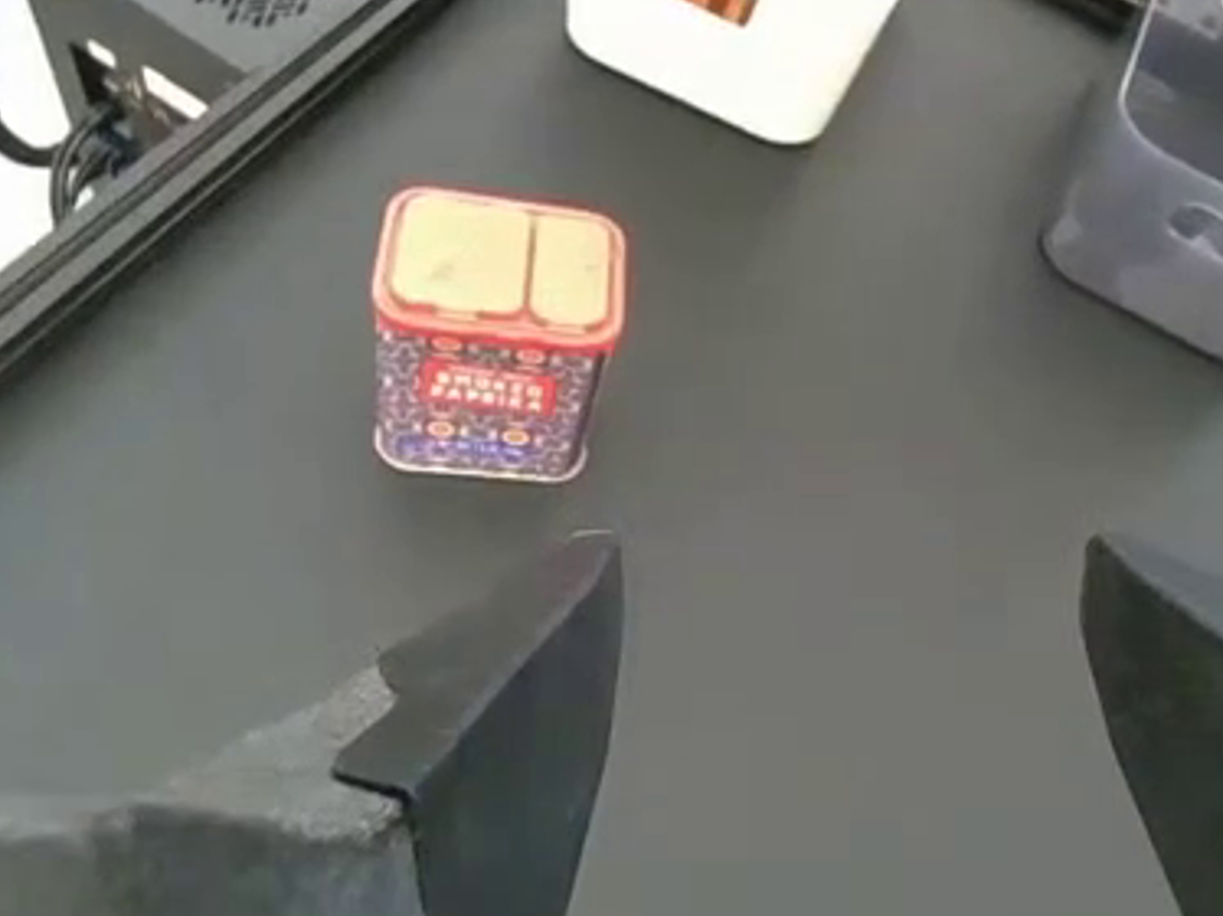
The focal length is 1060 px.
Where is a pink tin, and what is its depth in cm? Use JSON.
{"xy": [501, 335], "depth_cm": 27.9}
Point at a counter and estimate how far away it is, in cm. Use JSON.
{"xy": [812, 498], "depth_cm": 37.4}
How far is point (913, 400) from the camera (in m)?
0.412
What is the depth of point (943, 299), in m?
0.446
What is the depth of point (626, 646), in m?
0.326
